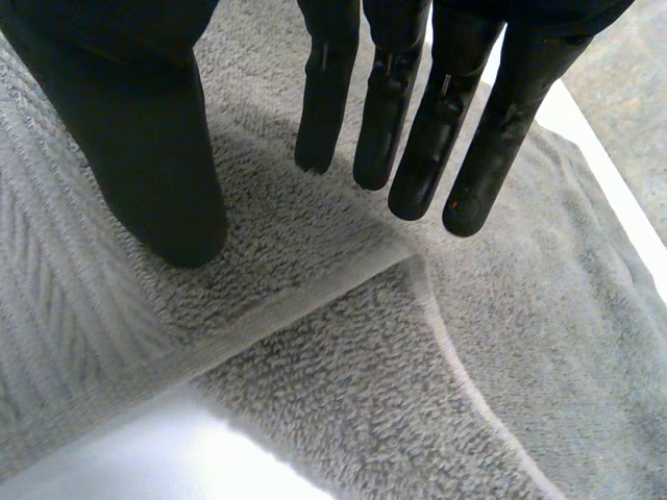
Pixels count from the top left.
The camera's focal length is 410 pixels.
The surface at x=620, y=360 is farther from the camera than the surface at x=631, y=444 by 4cm.
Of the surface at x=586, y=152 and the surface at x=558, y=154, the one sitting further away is the surface at x=586, y=152.
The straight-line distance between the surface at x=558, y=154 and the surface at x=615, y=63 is 44cm.
